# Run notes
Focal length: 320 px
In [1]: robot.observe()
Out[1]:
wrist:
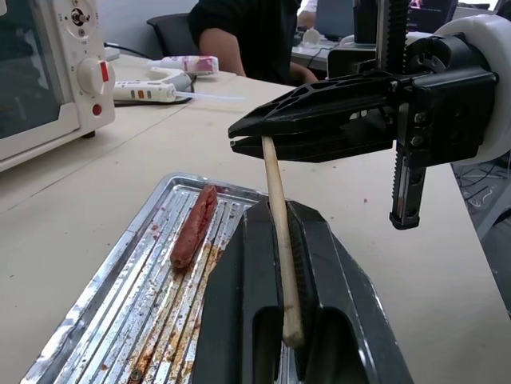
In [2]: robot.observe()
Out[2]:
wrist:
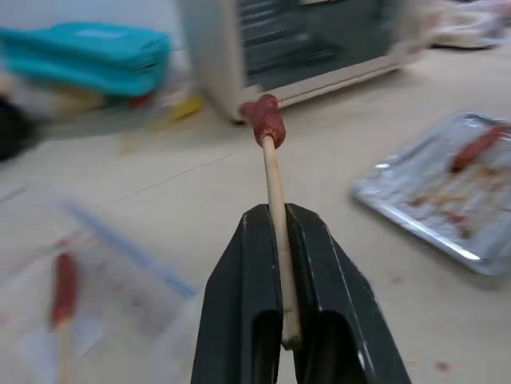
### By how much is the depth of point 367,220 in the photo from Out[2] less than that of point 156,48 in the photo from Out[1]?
23 inches.

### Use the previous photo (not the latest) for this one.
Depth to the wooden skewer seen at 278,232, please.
Roughly 3 inches.

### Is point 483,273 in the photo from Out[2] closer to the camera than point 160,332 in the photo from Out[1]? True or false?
False.

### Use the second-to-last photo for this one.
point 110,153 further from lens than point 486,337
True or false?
True.

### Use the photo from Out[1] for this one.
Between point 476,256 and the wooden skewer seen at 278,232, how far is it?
Roughly 12 inches.

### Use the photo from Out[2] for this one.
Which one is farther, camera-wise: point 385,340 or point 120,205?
Point 120,205.

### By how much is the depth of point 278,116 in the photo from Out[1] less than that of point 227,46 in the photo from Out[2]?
9 inches.

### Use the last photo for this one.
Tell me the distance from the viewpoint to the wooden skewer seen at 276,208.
Roughly 4 inches.

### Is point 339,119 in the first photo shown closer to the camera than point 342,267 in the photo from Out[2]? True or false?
False.

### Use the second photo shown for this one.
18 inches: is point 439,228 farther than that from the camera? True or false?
False.

